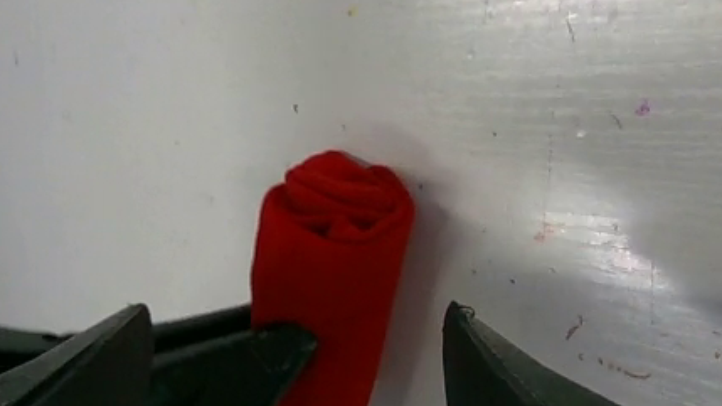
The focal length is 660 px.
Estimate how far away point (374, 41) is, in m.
0.208
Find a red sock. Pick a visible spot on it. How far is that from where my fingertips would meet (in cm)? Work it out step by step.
Where the fingertips would meet: pixel (294, 324), depth ≈ 14.9 cm
Red sock: pixel (335, 224), depth ≈ 19.8 cm
Ahead = object depth − fingertip depth = 19.8 − 14.9 = 4.9 cm
Right of the fingertips ≈ 1.1 cm
Down from the fingertips ≈ -2.4 cm
Distance = √(ahead² + right² + down²) = √(4.9² + 1.1² + (-2.4)²) = 5.6 cm
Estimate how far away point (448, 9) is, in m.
0.186
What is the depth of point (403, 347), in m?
0.232
